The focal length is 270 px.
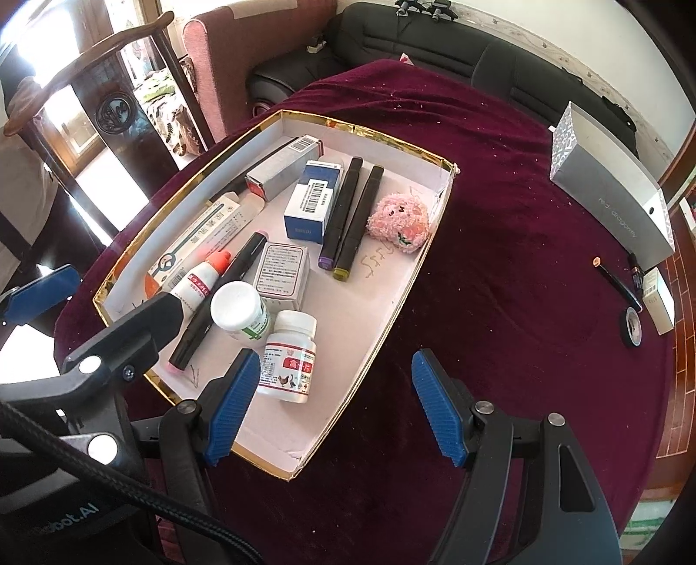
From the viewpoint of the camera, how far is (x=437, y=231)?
0.789 ft

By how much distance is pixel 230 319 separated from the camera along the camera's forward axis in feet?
0.49

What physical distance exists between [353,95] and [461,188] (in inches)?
9.33

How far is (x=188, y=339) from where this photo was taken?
0.18m

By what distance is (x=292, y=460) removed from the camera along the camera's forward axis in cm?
15.7

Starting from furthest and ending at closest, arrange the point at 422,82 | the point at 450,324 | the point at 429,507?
the point at 422,82 > the point at 450,324 > the point at 429,507

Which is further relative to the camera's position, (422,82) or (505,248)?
(422,82)

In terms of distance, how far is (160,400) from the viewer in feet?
0.56

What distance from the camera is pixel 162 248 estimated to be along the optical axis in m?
0.22

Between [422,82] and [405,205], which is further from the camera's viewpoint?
[422,82]

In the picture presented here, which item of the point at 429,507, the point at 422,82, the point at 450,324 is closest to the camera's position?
the point at 429,507

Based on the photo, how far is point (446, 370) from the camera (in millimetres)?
192

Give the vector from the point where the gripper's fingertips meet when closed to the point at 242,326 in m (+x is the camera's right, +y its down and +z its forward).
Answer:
(-0.057, -0.014, 0.021)

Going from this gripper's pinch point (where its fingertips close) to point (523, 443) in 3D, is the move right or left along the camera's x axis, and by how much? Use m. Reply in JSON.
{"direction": "right", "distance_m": 0.057}

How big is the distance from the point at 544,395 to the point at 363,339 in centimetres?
17.7

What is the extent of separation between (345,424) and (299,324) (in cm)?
8.0

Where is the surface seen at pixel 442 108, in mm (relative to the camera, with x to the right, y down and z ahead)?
(167, -292, 335)

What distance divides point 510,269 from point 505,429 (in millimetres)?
210

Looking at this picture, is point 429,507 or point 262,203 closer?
point 429,507

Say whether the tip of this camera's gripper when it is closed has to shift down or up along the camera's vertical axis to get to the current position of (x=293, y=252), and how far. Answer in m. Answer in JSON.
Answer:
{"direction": "up", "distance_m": 0.064}

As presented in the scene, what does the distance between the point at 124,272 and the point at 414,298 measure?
0.882 feet

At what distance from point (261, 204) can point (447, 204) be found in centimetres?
19.0

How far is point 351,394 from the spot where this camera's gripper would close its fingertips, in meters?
0.05

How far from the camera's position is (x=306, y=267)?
0.673 ft

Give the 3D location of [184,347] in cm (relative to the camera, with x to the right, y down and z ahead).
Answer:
(-11.9, 4.5, 18.0)

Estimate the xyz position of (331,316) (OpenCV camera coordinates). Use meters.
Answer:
(-0.005, 0.022, 0.209)

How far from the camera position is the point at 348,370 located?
192mm
